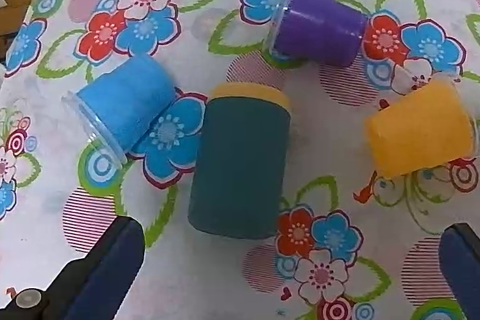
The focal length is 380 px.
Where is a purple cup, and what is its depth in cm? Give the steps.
Location: (314, 26)
Opposite edges: (276, 12), (359, 48)
Apparent size = √((359 - 276)² + (48 - 12)²) = 90 px
True size ≈ 7.8 cm
Distance from the camera = focal length · true size / apparent size = 380 · 7.8 / 90 = 32.9 cm
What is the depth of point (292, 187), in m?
0.305
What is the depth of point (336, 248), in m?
0.282
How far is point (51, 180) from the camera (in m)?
0.299
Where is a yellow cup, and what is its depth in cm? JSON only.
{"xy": [423, 131], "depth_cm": 26.8}
